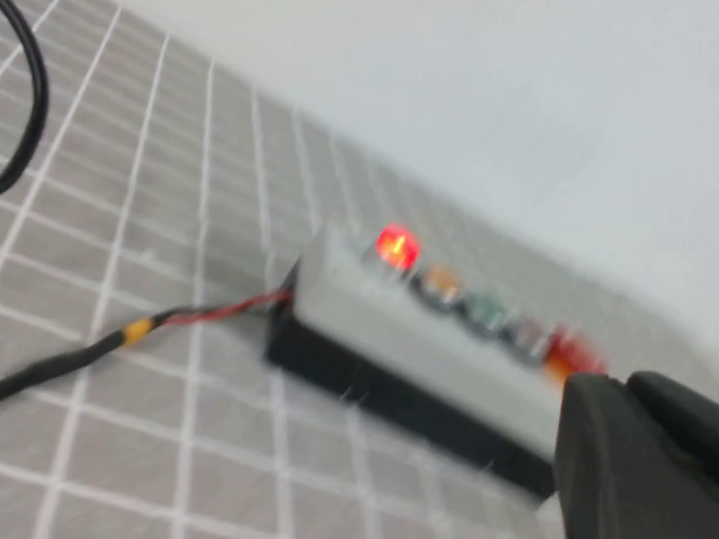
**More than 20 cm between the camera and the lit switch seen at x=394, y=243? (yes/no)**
yes

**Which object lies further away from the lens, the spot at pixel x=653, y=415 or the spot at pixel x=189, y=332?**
spot at pixel x=189, y=332

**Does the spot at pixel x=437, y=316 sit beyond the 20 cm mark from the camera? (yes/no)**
yes

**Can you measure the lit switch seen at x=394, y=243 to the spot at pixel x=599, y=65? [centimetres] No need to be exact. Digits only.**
51

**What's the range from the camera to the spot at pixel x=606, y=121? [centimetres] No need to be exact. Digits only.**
82

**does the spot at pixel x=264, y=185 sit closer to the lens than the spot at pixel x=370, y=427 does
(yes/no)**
no

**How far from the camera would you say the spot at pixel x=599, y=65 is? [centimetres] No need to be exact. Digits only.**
79

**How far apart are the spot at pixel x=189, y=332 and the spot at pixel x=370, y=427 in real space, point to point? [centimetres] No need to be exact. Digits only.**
11

